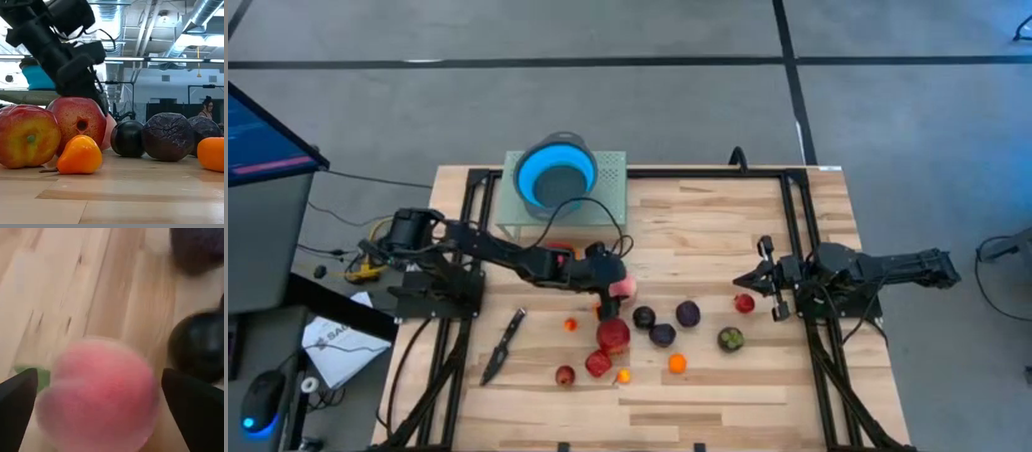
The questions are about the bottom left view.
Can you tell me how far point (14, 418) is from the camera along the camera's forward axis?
7.3 centimetres

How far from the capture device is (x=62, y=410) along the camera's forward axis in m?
0.097

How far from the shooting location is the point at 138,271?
21.5 centimetres

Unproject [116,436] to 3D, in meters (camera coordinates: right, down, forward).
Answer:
(0.002, 0.047, 0.099)

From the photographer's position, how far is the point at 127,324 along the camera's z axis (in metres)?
0.190

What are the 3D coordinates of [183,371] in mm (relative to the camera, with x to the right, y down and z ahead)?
(51, 23, 151)

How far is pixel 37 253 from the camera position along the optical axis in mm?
211

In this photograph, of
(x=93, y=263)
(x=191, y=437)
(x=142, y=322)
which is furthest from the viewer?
(x=93, y=263)

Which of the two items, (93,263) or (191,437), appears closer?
(191,437)

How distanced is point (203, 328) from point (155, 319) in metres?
0.053

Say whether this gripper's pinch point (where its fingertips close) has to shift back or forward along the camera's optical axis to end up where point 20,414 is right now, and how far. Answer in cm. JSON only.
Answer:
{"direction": "back", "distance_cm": 3.1}

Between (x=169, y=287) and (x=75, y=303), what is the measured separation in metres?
0.096

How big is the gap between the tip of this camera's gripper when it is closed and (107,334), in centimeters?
7.8

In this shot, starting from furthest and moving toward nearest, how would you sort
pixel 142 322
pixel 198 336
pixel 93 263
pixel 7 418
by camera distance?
pixel 93 263 → pixel 142 322 → pixel 198 336 → pixel 7 418

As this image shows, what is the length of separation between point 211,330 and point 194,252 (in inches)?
3.07

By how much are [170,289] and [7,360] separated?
168mm

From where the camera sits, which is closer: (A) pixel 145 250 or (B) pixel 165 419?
(B) pixel 165 419

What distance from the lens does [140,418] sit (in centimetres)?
10.4

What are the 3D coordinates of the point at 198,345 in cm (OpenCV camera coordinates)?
(5.7, 0.4, 14.2)

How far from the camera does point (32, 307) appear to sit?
0.186 m

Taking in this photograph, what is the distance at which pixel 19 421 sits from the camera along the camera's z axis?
77mm

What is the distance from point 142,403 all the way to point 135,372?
0.016m

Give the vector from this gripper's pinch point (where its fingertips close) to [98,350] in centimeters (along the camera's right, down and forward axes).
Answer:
(-0.3, -1.4, 0.3)

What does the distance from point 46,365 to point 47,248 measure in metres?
0.133

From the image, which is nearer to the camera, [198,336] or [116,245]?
[198,336]

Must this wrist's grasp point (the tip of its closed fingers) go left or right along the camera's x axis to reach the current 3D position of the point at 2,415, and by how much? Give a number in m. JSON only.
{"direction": "left", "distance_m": 0.033}

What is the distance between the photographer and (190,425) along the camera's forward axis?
8.8cm
